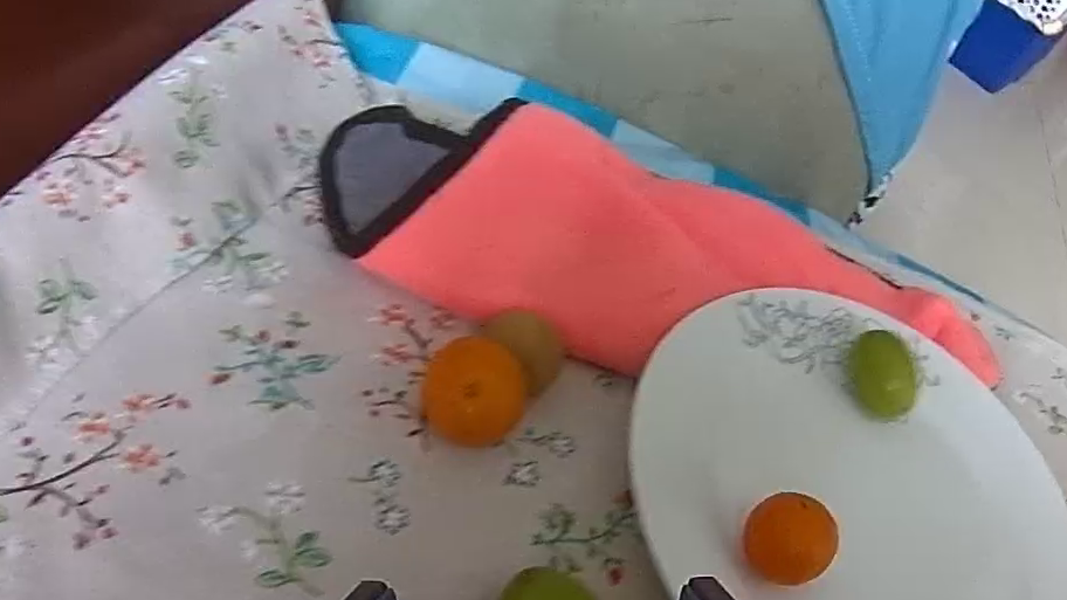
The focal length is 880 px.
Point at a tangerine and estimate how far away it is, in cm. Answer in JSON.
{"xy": [791, 539], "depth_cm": 25.7}
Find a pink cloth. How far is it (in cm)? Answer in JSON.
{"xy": [551, 222], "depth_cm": 31.9}
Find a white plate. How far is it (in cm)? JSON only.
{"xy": [961, 544], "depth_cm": 30.9}
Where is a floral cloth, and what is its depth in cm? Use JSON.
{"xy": [135, 428], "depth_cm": 24.9}
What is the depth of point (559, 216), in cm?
32.2
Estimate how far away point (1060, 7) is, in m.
1.369
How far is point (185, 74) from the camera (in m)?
0.303
